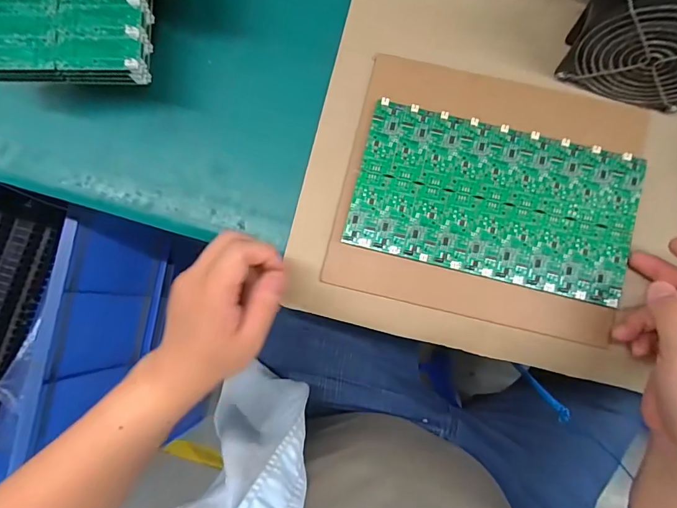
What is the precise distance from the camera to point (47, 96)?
0.437m

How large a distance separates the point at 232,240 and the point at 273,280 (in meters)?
0.047

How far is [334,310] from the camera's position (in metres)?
0.388

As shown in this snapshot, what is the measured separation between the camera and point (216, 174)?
41.2 centimetres

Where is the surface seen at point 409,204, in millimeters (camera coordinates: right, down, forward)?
(66, -45, 379)

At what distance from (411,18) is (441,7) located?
31 mm

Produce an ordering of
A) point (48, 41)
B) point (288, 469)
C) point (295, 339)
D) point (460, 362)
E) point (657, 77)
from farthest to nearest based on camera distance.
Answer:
point (460, 362)
point (295, 339)
point (48, 41)
point (657, 77)
point (288, 469)

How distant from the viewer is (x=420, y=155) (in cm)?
38.3

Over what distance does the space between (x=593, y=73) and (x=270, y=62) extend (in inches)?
11.68

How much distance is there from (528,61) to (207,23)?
1.030ft

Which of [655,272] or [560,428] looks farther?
[560,428]

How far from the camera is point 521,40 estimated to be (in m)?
0.400

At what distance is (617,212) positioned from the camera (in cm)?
35.7

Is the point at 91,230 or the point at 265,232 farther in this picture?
the point at 91,230

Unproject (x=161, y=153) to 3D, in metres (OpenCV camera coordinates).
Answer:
(-0.167, -0.095, 0.423)

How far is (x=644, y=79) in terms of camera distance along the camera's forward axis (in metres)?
0.344

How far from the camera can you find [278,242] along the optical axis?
1.304 ft

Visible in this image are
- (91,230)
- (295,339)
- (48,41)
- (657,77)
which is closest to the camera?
(657,77)

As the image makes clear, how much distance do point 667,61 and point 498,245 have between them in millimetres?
191

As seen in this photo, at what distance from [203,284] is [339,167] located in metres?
0.163

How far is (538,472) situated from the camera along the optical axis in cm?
52.2

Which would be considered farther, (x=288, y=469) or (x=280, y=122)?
(x=280, y=122)

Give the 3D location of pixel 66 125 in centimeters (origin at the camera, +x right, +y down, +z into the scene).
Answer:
(-25.9, -12.2, 43.4)
